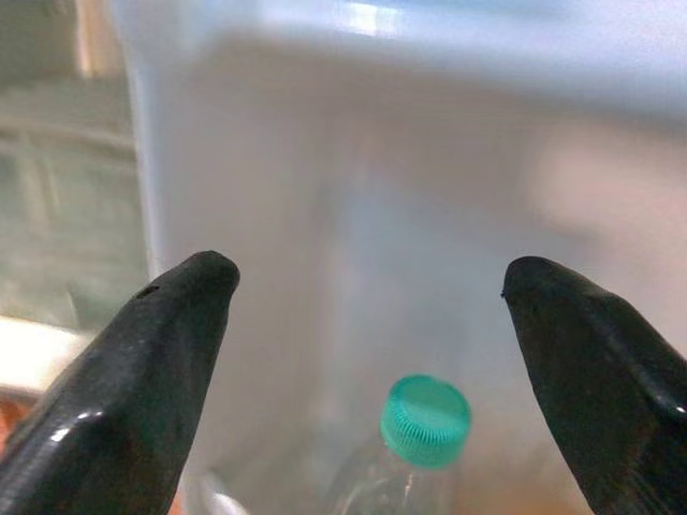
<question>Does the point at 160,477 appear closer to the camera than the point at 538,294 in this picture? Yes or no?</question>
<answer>yes</answer>
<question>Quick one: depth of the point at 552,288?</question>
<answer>The estimated depth of the point at 552,288 from the camera is 8 cm.</answer>
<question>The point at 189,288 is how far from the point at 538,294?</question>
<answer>The actual distance between the point at 538,294 and the point at 189,288 is close to 7 cm.</answer>
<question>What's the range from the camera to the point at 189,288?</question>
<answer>From where the picture was taken, the point at 189,288 is about 8 cm away.</answer>
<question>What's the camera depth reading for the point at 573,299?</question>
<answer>In this image, the depth of the point at 573,299 is roughly 8 cm.</answer>
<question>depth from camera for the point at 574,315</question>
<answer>The camera sees the point at 574,315 at a depth of 7 cm.</answer>
